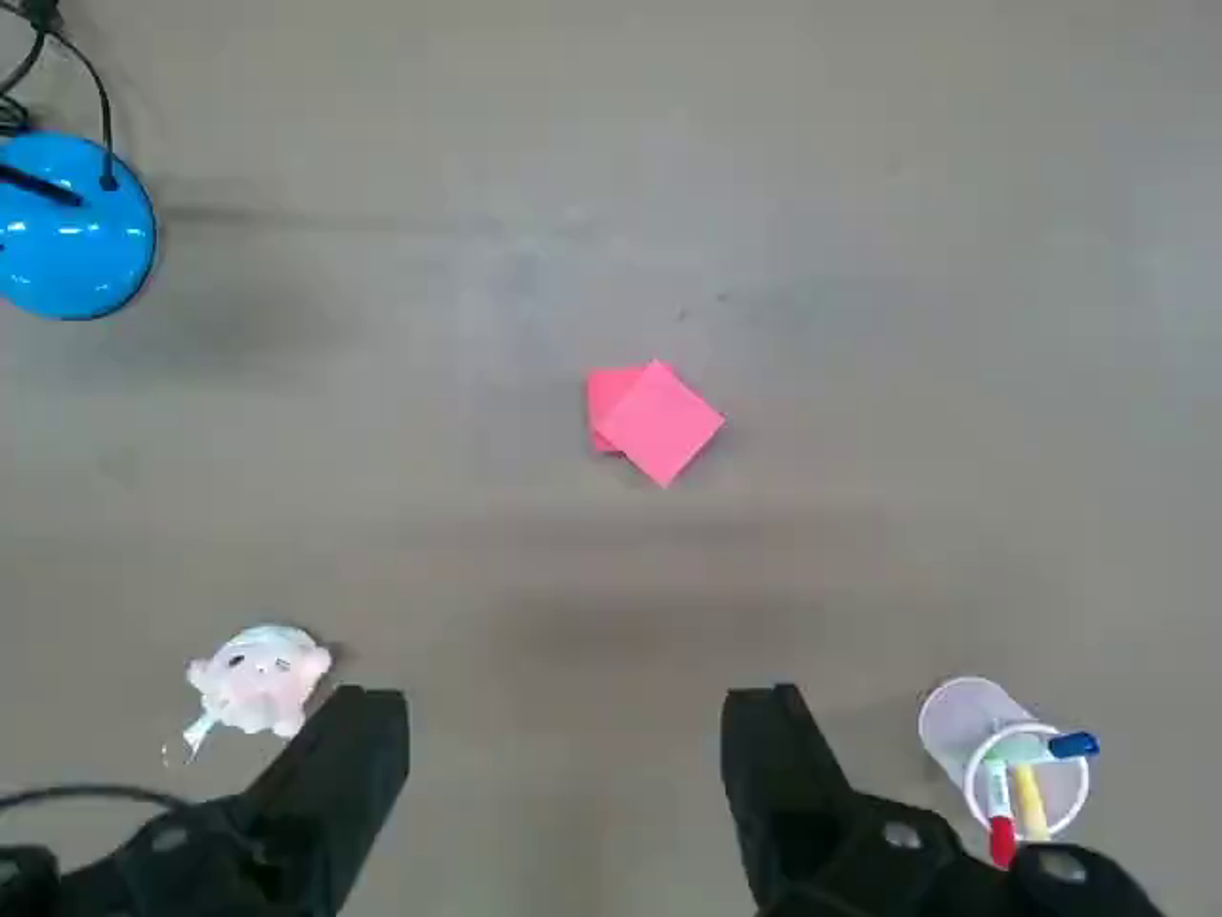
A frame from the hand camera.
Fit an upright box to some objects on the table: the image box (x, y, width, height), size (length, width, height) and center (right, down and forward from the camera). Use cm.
1. small white plush toy: [183, 625, 149, 132]; [10.1, 7.9, 8.2]; [-27.2, 17.1, 57.6] cm

